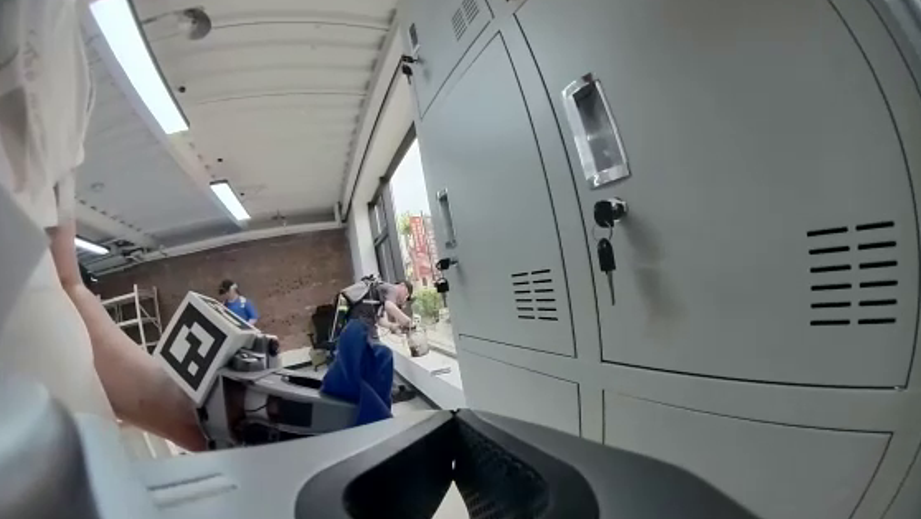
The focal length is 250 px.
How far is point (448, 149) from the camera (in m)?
0.388
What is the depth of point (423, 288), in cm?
273.1
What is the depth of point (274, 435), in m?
0.161
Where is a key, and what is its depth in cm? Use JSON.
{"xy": [608, 265], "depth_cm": 17.4}
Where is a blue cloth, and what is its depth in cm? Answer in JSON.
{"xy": [358, 376], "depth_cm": 19.1}
